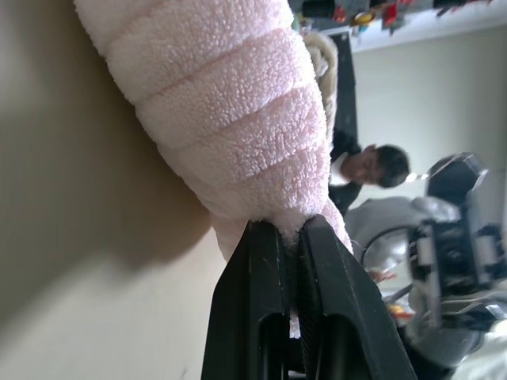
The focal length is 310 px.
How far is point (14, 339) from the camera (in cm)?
6.8
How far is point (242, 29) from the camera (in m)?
0.065
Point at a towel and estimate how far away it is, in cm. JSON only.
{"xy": [215, 74], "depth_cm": 6.6}
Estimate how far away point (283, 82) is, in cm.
7.1
